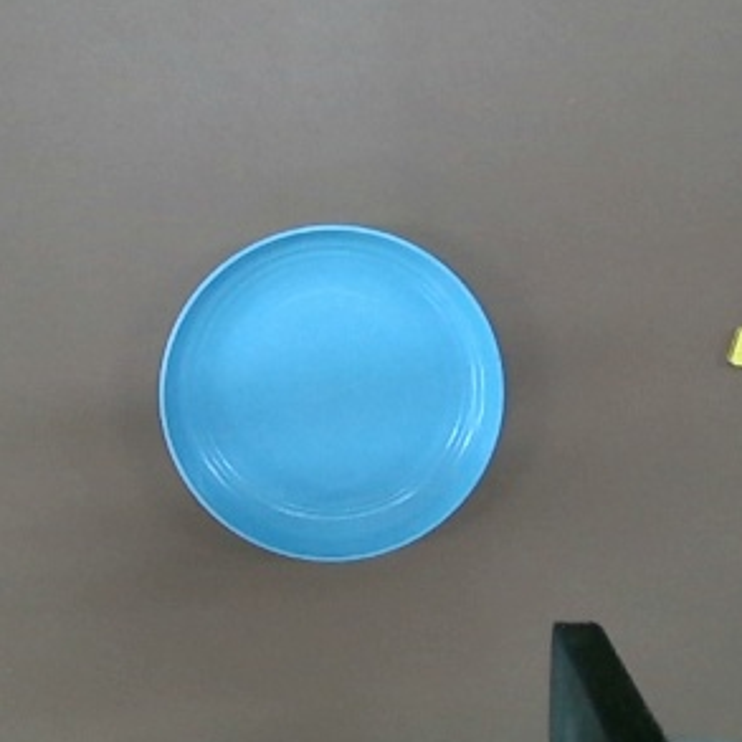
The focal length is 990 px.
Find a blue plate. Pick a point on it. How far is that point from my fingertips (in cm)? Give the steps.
Where the fingertips would meet: pixel (265, 645), depth ~ 16.4 cm
Blue plate: pixel (333, 378), depth ~ 58.0 cm
Ahead = object depth - fingertip depth = 58.0 - 16.4 = 41.6 cm
Right of the fingertips ~ 1.4 cm
Down from the fingertips ~ -0.1 cm
Straight-line distance = sqrt(ahead**2 + right**2 + down**2) = sqrt(41.6**2 + 1.4**2 + (-0.1)**2) = 41.6 cm
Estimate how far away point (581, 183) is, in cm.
57.7
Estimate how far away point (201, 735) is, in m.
0.61
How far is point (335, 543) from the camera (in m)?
0.58
